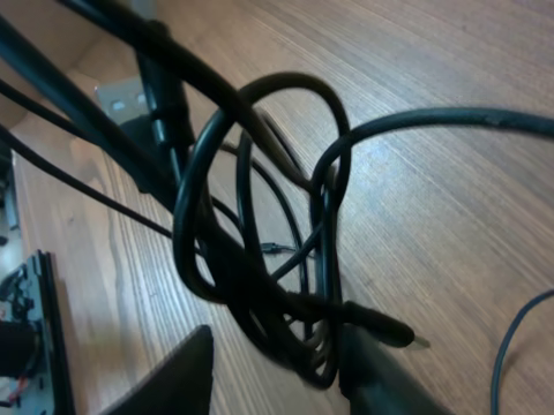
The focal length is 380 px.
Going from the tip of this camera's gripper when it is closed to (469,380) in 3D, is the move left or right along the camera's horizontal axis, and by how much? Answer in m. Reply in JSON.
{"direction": "right", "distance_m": 0.137}

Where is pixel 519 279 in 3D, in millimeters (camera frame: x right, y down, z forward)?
(181, 54, 274)

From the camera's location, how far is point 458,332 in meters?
0.279

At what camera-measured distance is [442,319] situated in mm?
287

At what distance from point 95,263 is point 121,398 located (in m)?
0.183

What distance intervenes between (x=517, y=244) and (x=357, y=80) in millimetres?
235

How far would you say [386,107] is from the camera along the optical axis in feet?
1.254

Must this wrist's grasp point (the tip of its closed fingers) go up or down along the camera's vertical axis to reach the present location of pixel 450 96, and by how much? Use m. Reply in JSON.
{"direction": "up", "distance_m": 0.141}

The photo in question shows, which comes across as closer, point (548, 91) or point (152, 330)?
point (548, 91)

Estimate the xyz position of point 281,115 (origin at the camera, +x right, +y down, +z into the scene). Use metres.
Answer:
(0.005, -0.109, 0.445)

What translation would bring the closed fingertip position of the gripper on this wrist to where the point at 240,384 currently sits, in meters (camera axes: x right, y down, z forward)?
(-0.035, 0.129, 0.251)

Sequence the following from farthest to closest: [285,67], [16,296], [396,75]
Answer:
[16,296], [285,67], [396,75]

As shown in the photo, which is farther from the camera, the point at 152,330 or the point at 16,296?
the point at 16,296

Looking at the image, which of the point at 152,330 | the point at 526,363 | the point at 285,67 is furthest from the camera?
the point at 285,67

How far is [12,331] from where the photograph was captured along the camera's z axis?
0.434 m

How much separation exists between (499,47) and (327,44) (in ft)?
0.621

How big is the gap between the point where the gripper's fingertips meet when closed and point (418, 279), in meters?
0.243

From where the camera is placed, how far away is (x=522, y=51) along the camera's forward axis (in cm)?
33.7

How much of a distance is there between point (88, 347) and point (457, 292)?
1.374 feet

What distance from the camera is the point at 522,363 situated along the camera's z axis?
10.04 inches

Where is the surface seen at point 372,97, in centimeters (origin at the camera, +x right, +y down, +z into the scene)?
(10.1, -11.7, 39.4)

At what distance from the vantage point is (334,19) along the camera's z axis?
0.465 meters

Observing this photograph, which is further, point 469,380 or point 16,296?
point 16,296

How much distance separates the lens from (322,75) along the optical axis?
1.441ft

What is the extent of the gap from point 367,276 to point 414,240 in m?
0.051

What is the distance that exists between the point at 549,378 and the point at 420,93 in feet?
0.861

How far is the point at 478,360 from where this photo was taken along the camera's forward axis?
0.877 ft
